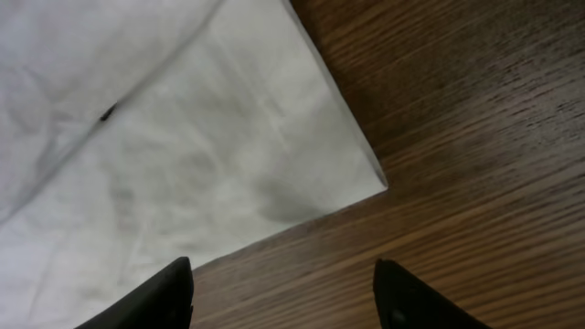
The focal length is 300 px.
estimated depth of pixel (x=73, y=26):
10.4 centimeters
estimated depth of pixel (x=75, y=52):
10.8 centimeters
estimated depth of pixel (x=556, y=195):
11.8 centimeters
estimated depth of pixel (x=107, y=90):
11.3 centimeters
